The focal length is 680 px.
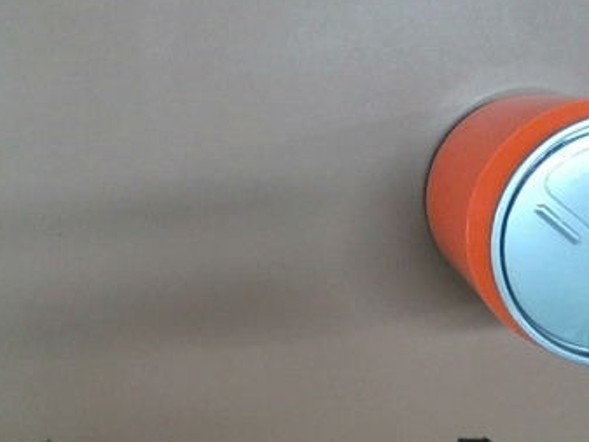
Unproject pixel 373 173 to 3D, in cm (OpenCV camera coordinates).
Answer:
(7.3, -4.4, 62.3)

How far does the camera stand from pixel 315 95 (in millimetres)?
611

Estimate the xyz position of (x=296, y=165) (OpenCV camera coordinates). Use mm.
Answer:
(2, -52, 624)

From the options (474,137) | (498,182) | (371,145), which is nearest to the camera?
(498,182)

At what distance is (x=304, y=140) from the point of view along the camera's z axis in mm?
619

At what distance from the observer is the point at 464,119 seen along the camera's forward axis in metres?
0.590

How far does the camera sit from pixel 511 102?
1.818 ft

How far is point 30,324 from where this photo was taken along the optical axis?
668mm

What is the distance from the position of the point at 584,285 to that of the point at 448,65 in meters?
0.253

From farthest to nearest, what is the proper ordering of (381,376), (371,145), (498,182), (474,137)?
1. (381,376)
2. (371,145)
3. (474,137)
4. (498,182)

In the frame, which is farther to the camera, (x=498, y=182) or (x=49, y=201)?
(x=49, y=201)

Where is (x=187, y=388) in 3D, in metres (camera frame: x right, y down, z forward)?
(-0.105, 0.166, 0.674)

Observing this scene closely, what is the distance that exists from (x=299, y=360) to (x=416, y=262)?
148 mm

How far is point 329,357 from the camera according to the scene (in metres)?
0.660

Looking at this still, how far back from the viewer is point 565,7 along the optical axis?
58.5 cm

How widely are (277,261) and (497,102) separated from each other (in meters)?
0.246

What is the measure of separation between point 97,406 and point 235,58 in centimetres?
36.9

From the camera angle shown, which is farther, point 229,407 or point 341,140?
point 229,407

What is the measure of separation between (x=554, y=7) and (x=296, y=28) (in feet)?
0.750

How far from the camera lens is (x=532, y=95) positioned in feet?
1.870

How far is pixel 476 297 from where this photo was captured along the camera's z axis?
2.105ft

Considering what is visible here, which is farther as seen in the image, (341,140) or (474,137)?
(341,140)

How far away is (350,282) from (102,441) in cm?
30.1
